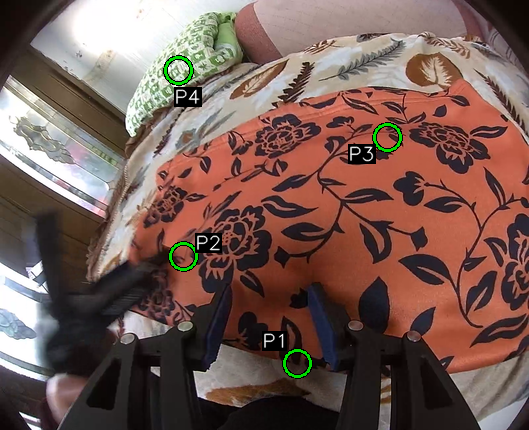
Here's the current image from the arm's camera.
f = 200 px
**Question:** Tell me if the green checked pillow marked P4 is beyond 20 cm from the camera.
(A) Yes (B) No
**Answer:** A

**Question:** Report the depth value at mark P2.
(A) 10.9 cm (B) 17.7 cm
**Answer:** B

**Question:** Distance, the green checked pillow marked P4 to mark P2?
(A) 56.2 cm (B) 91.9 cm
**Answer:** A

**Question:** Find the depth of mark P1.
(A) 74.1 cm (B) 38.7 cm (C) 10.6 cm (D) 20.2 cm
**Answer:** C

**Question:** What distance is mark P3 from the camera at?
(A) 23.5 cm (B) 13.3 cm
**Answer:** B

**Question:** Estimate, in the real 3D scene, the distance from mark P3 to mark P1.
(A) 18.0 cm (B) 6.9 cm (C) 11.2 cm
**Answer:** A

